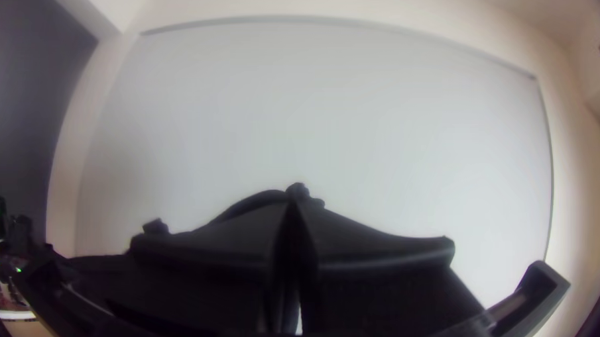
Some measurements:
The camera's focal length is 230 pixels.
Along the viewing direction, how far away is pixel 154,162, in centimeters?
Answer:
around 59.9 cm
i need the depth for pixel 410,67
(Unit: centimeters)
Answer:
around 54.6 cm
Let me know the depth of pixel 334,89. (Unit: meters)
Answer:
around 0.563 m
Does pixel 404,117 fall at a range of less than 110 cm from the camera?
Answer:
yes
